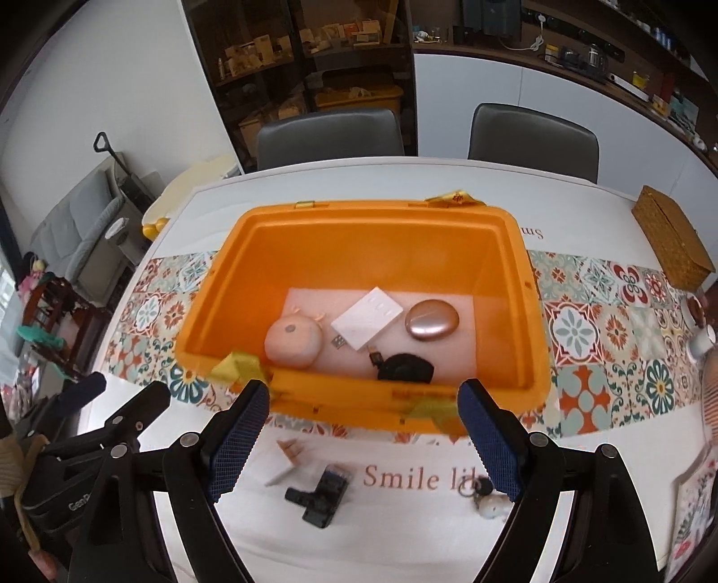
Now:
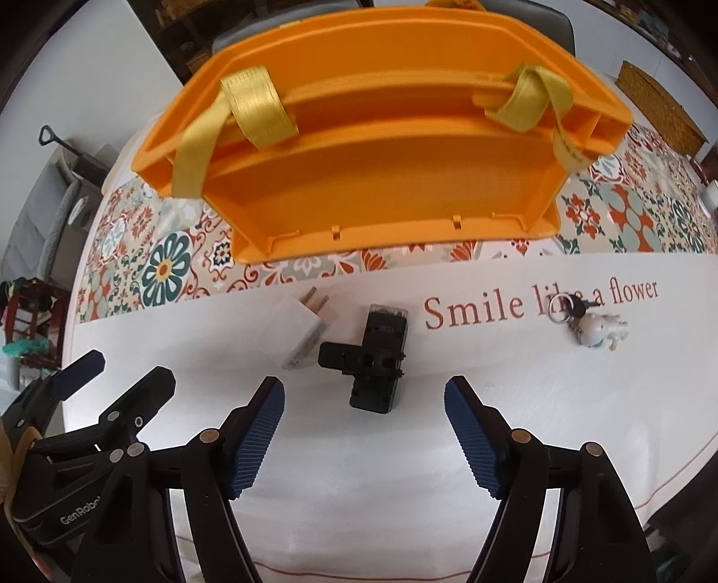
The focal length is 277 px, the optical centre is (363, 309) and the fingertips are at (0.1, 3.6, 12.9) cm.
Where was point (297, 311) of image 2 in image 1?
[278, 454]
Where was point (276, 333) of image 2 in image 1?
[263, 465]
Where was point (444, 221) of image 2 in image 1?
[393, 415]
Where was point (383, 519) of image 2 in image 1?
out of view
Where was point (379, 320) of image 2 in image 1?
[329, 477]
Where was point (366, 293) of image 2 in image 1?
[328, 452]
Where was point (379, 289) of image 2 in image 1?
[337, 452]
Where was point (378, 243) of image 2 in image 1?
[343, 423]
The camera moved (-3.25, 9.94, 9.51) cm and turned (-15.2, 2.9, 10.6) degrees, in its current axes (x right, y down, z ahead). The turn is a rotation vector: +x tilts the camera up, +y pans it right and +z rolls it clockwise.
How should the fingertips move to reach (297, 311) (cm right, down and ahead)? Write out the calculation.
In image 1: (278, 454)
Lens distortion: too large to triangulate
Depth: about 19.4 cm
Right of the camera = (x - centre x) * depth / focal length = (297 - 363) * 19.4 / 277 = -4.6 cm
Down from the camera = (y - centre y) * depth / focal length = (311 - 309) * 19.4 / 277 = 0.1 cm
From the fingertips = (right, down, depth) - fingertips = (-4.6, 0.1, 19.4) - (0.1, 3.6, 12.9) = (-4.7, -3.5, 6.5) cm
Between the fingers? no
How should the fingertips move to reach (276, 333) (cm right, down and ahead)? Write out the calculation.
In image 1: (263, 465)
Lens distortion: too large to triangulate
Depth: about 19.4 cm
Right of the camera: about -6.3 cm
Down from the camera: about 1.8 cm
From the fingertips = (right, down, depth) - fingertips = (-6.3, 1.8, 19.4) - (0.1, 3.6, 12.9) = (-6.4, -1.8, 6.5) cm
Between the fingers? no
